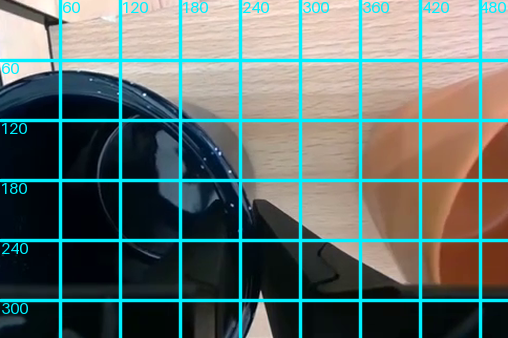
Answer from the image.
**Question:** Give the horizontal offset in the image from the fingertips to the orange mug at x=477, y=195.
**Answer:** 0.10 m to the right.

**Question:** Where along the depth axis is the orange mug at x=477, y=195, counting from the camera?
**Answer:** 0.15 m.

